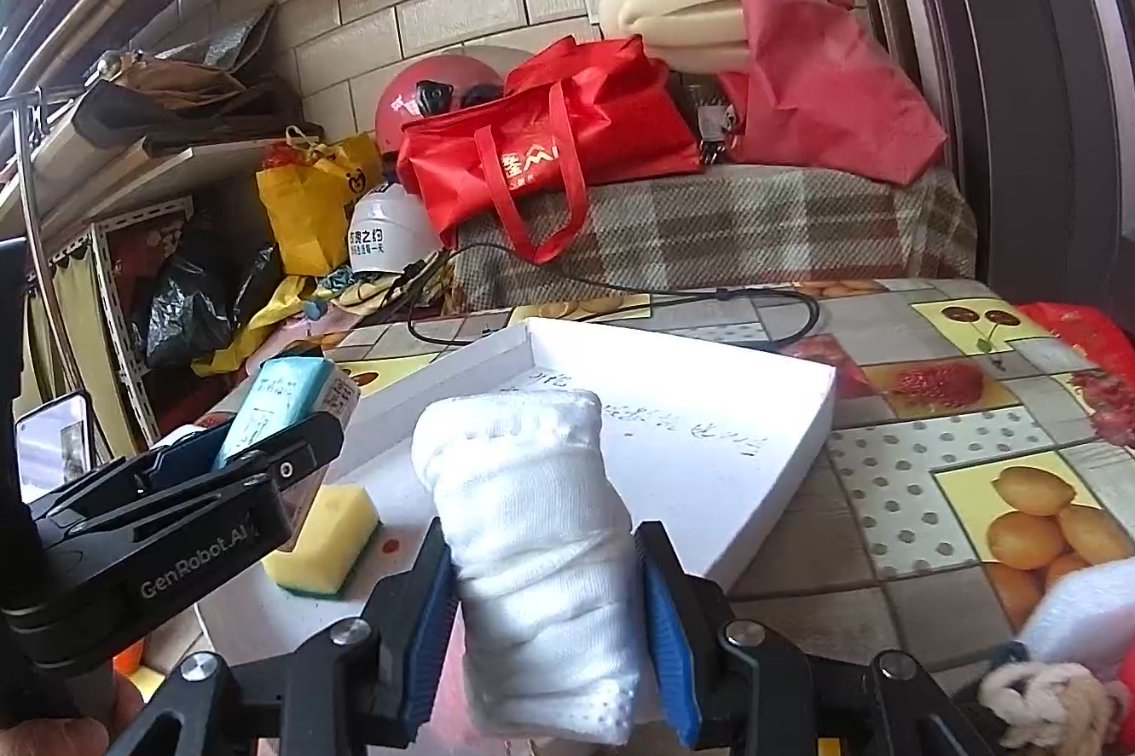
What gripper opening do I need for the white towel? Roughly is fine.
36 millimetres
How far is the yellow sponge block from where the picture was taken? Roughly is fine.
234 millimetres
